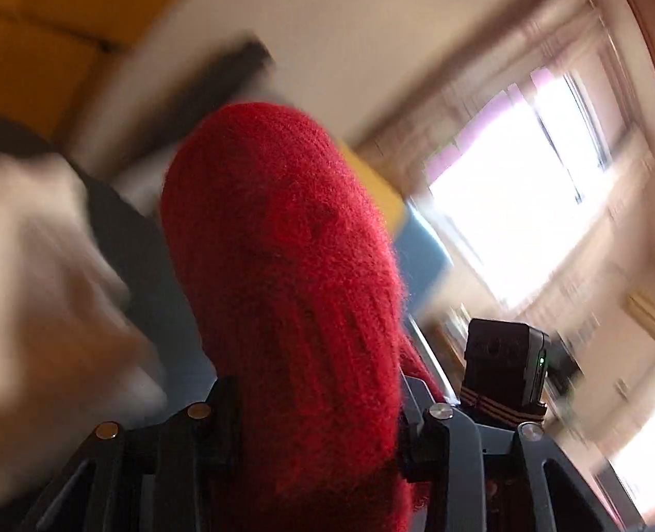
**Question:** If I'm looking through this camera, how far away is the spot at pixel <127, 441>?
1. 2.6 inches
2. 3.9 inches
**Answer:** 1.

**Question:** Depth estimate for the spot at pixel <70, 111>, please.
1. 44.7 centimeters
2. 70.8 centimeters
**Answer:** 2.

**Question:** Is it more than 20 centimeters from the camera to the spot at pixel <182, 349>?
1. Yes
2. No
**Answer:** 1.

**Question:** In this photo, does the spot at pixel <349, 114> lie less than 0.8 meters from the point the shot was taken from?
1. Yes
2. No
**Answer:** 2.

